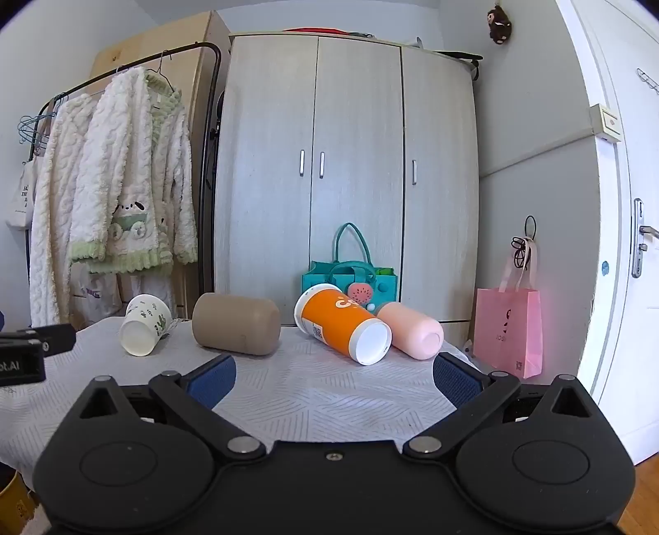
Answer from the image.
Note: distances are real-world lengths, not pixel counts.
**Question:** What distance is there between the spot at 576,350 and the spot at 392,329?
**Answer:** 60.0 centimetres

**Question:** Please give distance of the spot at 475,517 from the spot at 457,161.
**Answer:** 130.2 centimetres

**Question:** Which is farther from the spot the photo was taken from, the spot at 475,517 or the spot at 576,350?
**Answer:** The spot at 576,350

